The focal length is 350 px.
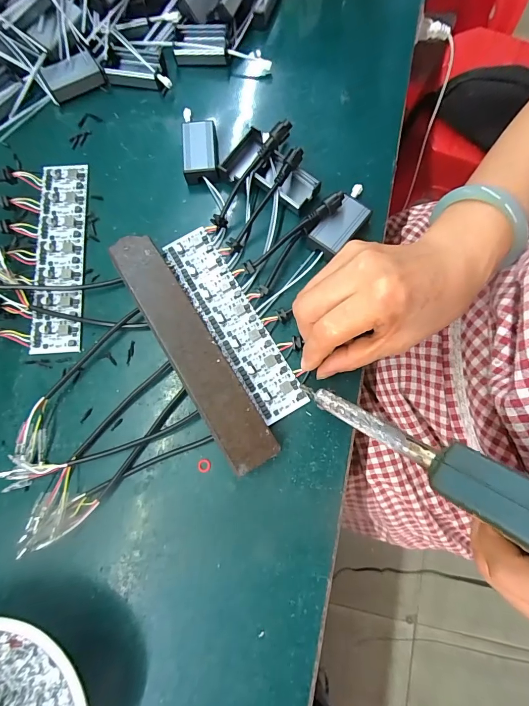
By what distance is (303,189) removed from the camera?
304 mm

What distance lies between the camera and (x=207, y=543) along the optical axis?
0.251m

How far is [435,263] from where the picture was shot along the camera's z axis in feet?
0.713

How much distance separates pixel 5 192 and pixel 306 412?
320 mm

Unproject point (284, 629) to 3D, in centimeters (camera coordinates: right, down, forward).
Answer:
(1.4, 18.9, 23.9)

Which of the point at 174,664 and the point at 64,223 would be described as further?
the point at 64,223

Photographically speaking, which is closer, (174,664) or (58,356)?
(174,664)

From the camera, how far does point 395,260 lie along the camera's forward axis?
21.1cm

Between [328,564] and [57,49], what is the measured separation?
495 millimetres

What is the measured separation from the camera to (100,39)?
0.334m

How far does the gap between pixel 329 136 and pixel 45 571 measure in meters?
0.421

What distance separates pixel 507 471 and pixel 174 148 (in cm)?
35.5

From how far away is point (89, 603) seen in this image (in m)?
0.245

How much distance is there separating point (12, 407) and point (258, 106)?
0.341 metres

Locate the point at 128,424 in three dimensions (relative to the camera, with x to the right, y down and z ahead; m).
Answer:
(-0.105, 0.056, 0.272)

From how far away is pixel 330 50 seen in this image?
0.348m

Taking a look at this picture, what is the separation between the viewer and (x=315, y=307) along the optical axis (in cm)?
22.8

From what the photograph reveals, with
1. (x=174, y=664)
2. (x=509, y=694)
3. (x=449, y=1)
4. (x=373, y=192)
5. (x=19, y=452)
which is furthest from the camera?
(x=449, y=1)

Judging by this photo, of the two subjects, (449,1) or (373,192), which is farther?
(449,1)

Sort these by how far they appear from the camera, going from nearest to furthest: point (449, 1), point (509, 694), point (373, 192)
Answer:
point (373, 192) → point (509, 694) → point (449, 1)

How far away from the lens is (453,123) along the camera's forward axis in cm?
55.5

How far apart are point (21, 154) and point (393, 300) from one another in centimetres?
36.0

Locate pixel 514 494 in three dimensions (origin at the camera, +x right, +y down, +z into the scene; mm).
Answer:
(112, 63, 157)
